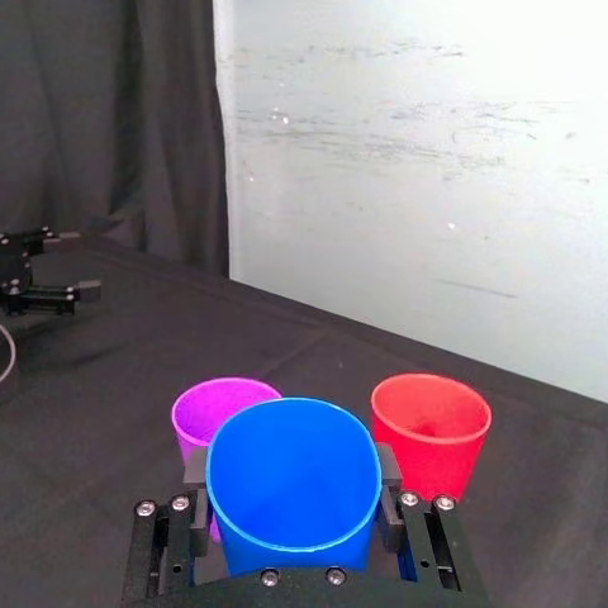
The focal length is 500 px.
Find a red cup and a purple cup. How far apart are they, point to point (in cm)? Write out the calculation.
Red cup: pixel (431, 426), depth ≈ 31.6 cm
Purple cup: pixel (208, 411), depth ≈ 30.7 cm
Difference in the image plane ≈ 14.1 cm
Depth difference = 31.6 - 30.7 = 0.9 cm
Distance = sqrt(difference in the image plane^2 + depth difference^2) = sqrt(14.1^2 + 0.9^2) = 14.1 cm
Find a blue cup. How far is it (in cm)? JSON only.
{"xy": [293, 488], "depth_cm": 18.9}
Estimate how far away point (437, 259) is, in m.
0.78
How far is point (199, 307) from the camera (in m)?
0.60
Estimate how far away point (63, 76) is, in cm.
80.4
